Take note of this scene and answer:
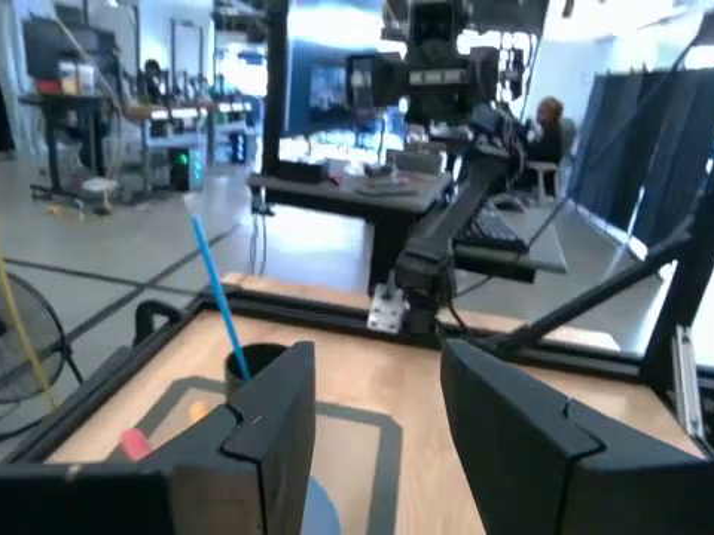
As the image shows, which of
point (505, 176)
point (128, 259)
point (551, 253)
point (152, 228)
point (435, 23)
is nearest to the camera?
point (435, 23)

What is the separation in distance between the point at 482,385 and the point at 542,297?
3503 mm

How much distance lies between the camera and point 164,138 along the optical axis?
5.090m

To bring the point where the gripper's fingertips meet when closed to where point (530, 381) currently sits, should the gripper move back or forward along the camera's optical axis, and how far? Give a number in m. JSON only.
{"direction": "back", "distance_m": 0.026}

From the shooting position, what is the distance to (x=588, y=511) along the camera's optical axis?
5.7cm

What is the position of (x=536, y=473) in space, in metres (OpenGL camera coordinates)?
(0.025, -0.029, -0.068)

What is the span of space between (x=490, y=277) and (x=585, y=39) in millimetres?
4673

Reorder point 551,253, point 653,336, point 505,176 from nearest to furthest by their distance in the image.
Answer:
point 653,336
point 505,176
point 551,253

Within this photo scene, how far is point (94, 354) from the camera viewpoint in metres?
2.132

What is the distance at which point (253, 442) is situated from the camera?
62mm

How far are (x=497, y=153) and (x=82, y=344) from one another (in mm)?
2133

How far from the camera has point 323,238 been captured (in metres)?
4.128

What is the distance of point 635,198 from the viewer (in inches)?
186.72

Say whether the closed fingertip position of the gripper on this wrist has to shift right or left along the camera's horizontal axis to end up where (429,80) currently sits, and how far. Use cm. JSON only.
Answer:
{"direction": "right", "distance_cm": 7.0}

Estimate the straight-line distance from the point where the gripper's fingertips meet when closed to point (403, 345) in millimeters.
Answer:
680

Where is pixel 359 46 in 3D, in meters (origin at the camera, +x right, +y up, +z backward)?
(0.005, 0.669, -1.465)

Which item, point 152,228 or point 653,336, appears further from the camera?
point 152,228

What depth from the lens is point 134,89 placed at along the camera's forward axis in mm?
4784

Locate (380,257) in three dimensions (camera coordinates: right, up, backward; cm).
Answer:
(5.4, 2.3, -117.5)

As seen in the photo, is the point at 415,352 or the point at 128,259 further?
the point at 128,259

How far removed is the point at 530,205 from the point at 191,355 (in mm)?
1327

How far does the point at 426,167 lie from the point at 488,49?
1001mm

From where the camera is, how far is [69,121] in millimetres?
4430

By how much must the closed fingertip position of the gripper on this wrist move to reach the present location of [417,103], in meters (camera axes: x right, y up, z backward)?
(0.060, 0.197, -0.415)

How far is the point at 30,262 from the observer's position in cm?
301.4

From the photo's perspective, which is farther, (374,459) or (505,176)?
(505,176)

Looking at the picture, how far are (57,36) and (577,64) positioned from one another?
15.810 feet
